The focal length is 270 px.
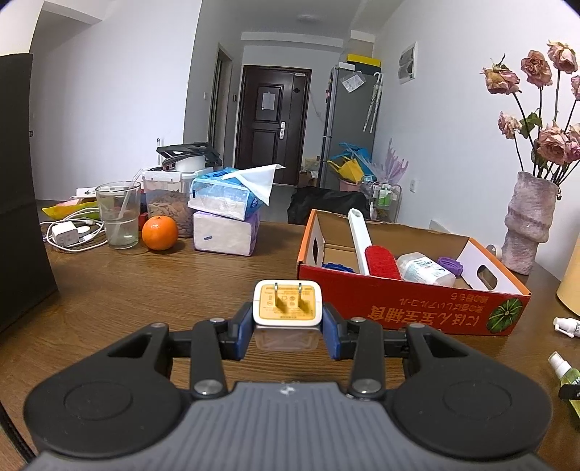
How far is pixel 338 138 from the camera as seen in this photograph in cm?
284.5

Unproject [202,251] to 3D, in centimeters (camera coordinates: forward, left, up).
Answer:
(44.8, 14.8, -1.7)

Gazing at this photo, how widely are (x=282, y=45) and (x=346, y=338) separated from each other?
16.368 feet

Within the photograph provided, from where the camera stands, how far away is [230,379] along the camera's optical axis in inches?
8.58

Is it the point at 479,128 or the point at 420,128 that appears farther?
the point at 420,128

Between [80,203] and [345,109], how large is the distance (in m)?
2.844

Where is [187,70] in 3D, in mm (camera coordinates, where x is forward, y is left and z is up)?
(2145, 997, 1679)

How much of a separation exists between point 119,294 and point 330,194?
1425 millimetres

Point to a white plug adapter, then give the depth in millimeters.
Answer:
[286, 302], 127 millimeters

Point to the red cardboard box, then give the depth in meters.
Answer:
(416, 296), 0.277 meters

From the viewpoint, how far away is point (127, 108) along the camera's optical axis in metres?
2.234

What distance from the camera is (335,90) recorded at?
2.636 meters

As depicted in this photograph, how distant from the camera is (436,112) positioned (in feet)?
4.692

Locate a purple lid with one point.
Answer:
[451,264]

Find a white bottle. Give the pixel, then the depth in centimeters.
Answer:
(424,270), 36.4 centimeters

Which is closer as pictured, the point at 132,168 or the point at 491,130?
the point at 491,130

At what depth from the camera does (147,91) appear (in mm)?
2184

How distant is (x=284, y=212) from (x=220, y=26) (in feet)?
8.549

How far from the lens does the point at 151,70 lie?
2100mm

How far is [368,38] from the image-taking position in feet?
9.219

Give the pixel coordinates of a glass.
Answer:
(118, 214)

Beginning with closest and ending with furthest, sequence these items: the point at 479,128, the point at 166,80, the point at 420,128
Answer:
1. the point at 479,128
2. the point at 420,128
3. the point at 166,80
